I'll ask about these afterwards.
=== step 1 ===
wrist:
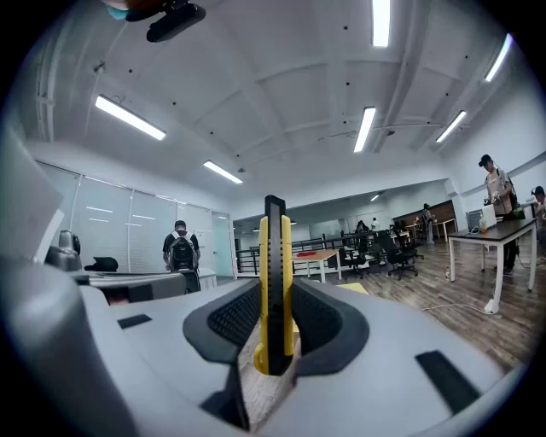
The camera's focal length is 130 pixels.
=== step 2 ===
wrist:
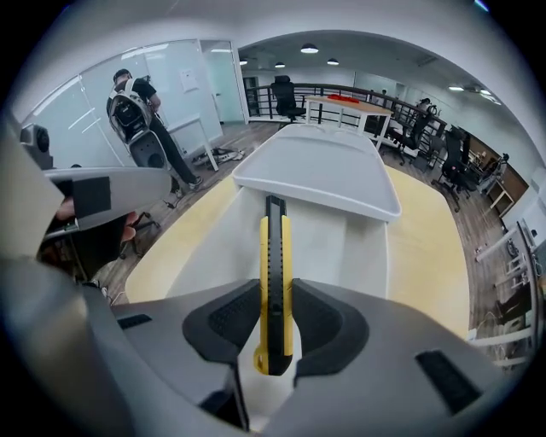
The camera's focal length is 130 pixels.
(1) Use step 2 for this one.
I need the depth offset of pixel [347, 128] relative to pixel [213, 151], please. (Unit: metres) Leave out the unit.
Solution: 0.38
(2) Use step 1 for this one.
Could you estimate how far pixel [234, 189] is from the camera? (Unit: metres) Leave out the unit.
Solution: 4.68
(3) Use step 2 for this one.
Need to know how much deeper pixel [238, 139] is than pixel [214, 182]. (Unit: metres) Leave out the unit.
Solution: 0.85
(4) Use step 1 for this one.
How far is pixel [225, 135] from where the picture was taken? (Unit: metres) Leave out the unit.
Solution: 2.61
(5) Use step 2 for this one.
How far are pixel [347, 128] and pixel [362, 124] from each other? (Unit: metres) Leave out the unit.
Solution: 1.59
